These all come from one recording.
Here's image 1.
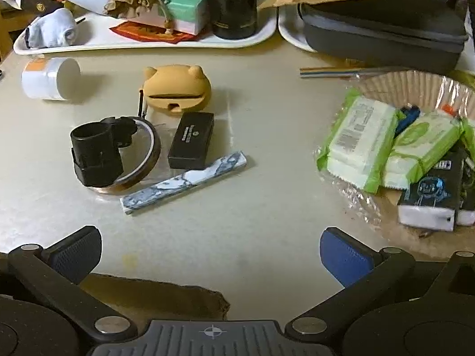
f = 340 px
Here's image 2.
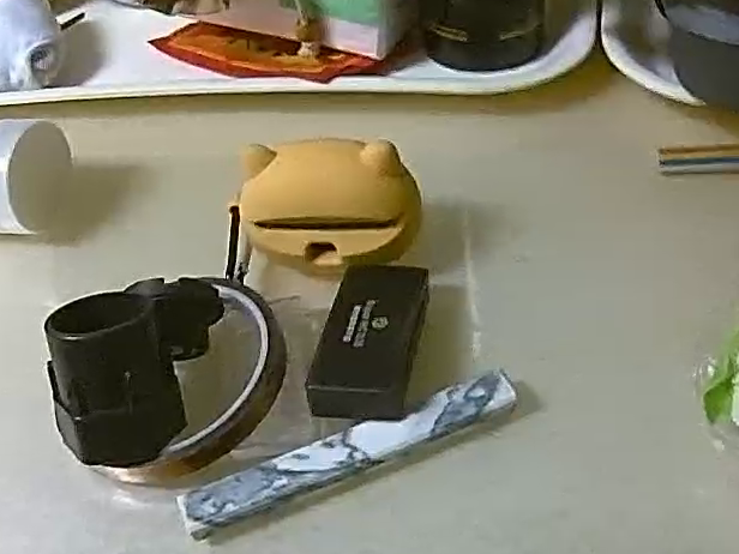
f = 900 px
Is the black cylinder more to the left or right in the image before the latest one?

left

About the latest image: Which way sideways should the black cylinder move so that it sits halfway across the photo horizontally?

right

